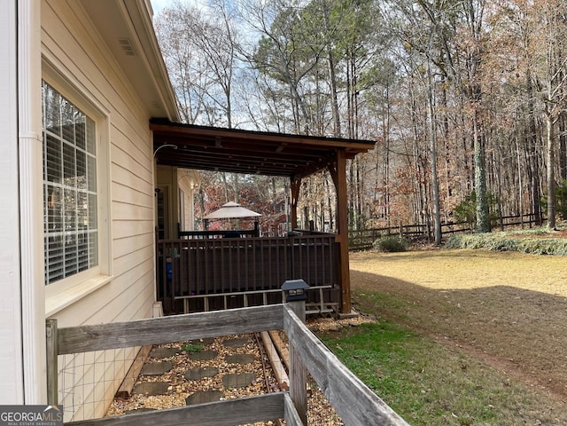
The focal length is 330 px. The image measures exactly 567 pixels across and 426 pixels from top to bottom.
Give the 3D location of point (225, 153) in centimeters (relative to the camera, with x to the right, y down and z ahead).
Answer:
(-119, -121, 682)

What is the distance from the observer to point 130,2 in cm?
231

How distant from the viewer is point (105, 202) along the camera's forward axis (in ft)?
9.50

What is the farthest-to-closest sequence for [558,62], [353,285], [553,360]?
[558,62] → [353,285] → [553,360]

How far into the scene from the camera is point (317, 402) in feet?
9.77

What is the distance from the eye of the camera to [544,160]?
69.2 feet

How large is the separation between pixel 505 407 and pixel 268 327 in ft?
8.53

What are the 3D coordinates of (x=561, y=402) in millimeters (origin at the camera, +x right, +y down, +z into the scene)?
(2613, 1780, 3123)

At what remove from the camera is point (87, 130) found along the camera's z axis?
2.67 m

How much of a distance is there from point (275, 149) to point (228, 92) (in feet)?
48.3

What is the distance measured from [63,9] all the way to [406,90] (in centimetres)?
1890

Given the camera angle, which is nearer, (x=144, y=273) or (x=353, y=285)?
(x=144, y=273)

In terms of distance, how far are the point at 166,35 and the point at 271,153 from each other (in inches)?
614

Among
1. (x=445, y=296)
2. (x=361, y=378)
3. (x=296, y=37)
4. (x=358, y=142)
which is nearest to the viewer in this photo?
(x=361, y=378)

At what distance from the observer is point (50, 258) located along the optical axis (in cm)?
196

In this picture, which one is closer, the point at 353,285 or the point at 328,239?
the point at 328,239

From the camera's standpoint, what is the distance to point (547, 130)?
13.2m

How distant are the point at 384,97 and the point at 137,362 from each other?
62.2 feet

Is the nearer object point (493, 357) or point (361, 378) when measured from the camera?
point (361, 378)

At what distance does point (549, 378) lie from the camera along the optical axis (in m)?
3.63

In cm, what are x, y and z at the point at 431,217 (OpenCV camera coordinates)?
(995, 33, 2227)

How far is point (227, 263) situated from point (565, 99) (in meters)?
14.8

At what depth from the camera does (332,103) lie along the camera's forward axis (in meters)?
16.1
